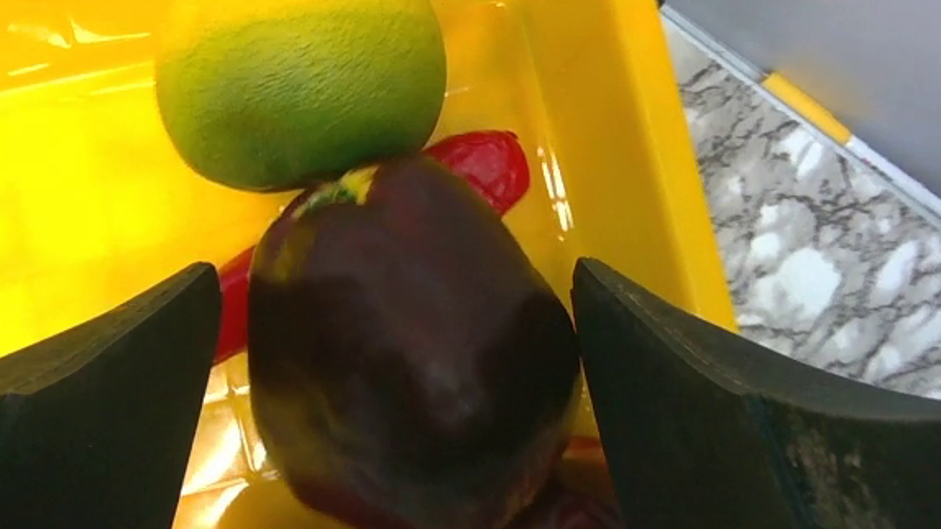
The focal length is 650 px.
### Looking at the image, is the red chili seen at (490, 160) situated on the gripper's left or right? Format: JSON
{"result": "right"}

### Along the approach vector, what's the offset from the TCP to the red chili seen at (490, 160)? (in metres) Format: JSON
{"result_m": 0.047}

